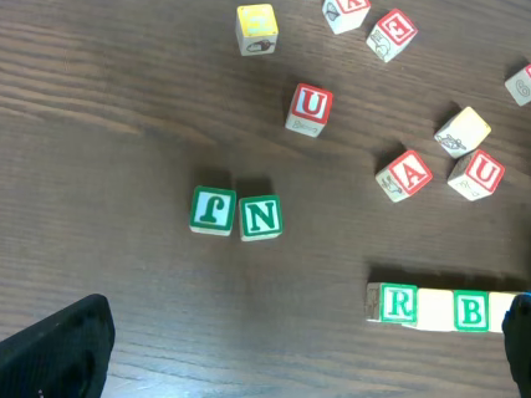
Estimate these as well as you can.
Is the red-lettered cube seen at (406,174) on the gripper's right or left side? right
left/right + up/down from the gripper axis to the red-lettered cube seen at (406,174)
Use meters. 0.083 to the right, then 0.073 down
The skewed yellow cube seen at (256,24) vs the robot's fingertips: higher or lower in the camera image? higher
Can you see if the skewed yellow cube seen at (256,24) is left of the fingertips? yes
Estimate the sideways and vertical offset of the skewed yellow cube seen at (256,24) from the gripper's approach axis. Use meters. 0.040 to the left, then 0.037 up
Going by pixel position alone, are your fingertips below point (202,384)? no
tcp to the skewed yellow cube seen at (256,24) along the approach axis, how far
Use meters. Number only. 0.289
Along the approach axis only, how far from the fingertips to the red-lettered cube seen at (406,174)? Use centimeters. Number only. 22.7
